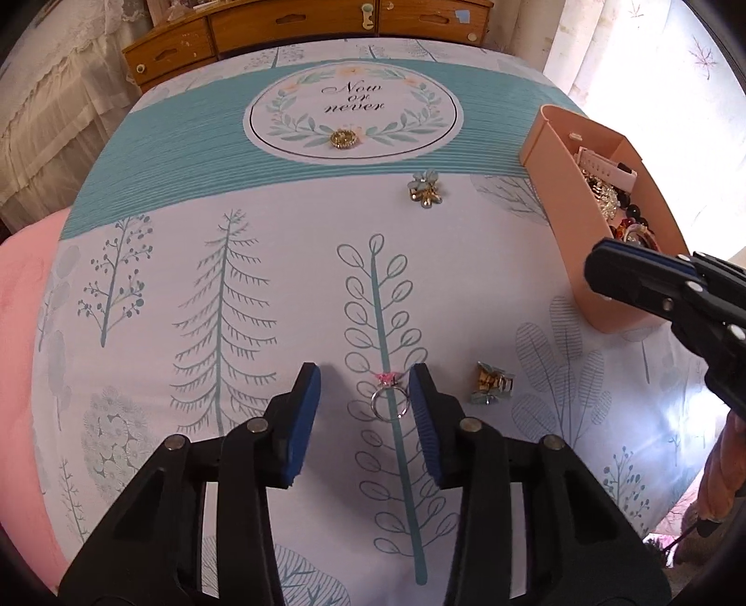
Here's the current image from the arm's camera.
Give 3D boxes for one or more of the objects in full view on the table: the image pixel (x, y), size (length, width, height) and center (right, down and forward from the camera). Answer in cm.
small hair claw clip: [494, 383]; [1.8, 1.8, 1.6]; [5.5, 3.7, 11.9] cm

